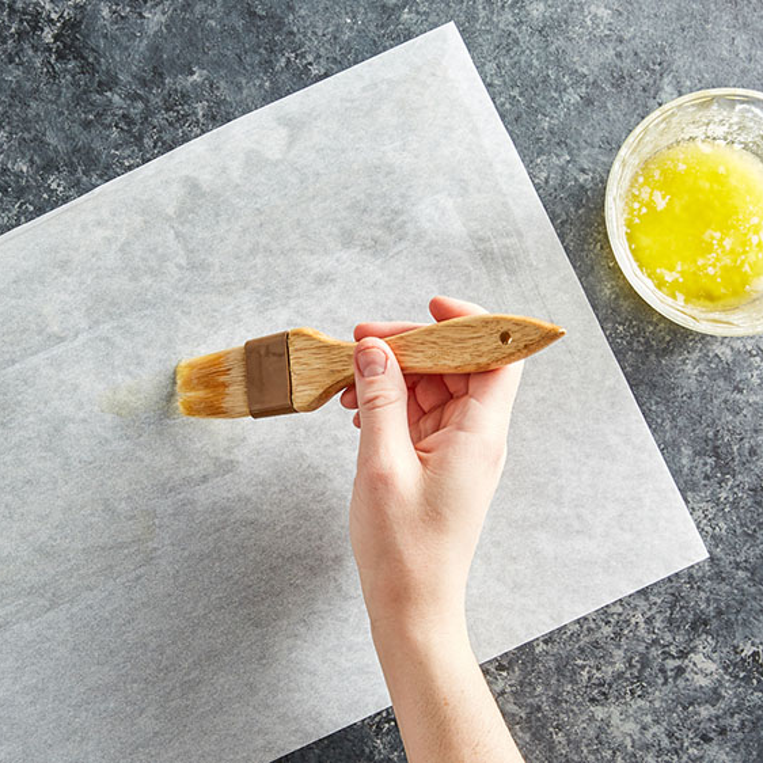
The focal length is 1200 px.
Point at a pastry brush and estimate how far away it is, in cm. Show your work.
Position in the image: (331, 360)
Edges: (177, 390), (562, 330)
Size in the image = sqrt((562 - 177)^2 + (390 - 330)^2) = 390 px
True size: about 18.4 cm
Distance from the camera = focal length * true size / size in the image = 1200 * 18.4 / 390 = 56.6 cm
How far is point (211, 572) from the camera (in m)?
0.63
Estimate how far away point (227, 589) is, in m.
0.63
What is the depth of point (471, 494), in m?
0.56
